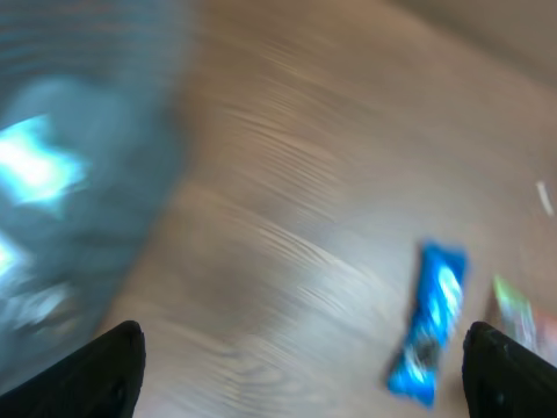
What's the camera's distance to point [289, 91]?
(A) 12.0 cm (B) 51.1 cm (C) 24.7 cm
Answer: (B) 51.1 cm
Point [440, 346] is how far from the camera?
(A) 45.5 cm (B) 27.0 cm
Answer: (A) 45.5 cm
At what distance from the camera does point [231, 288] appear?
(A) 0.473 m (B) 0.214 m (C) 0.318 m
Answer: (A) 0.473 m
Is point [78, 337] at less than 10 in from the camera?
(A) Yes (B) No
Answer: (B) No
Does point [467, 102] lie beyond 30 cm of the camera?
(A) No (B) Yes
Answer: (B) Yes
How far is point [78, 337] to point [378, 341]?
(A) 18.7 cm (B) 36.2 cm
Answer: (B) 36.2 cm
